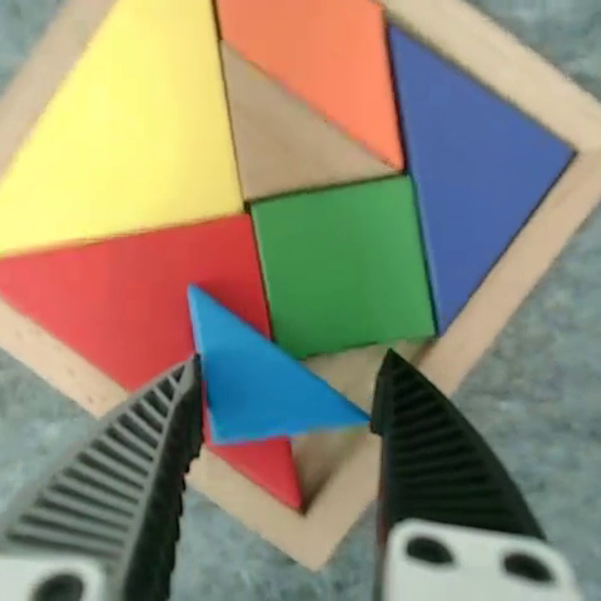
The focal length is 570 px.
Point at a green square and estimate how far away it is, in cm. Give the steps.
Position in the image: (342, 263)
Endpoints: (263, 281), (423, 255)
Size in pixels = √((423 − 263)² + (281 − 255)²) = 162 px
Physical size ≈ 3.4 cm
Distance = focal length × physical size ÷ size in pixels = 570 × 3.4 ÷ 162 = 12.0 cm
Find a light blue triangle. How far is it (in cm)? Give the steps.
Position in the image: (256, 390)
Endpoints: (213, 443), (282, 350)
Size in pixels = √((282 − 213)² + (443 − 350)²) = 116 px
Physical size ≈ 2.4 cm
Distance = focal length × physical size ÷ size in pixels = 570 × 2.4 ÷ 116 = 11.8 cm
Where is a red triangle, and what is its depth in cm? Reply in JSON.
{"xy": [118, 302], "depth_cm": 12.4}
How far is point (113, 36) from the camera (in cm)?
12.0
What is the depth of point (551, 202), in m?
0.117
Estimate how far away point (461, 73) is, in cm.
11.6
